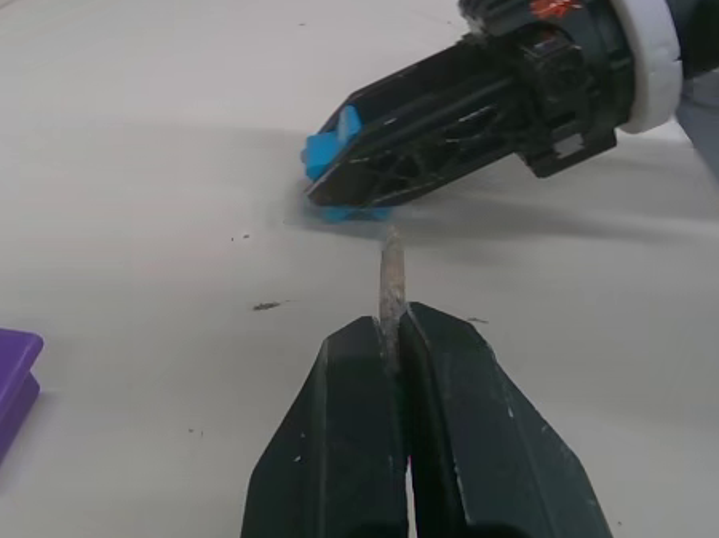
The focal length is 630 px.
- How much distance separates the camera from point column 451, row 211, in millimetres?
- 231 millimetres
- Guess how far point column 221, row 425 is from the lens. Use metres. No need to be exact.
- 0.15 metres
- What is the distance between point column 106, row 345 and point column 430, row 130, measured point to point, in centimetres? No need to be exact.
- 11 centimetres
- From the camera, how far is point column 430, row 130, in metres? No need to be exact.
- 0.19 metres
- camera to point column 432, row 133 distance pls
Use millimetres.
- 195 millimetres
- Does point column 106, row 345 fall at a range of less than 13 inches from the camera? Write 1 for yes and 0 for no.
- 1
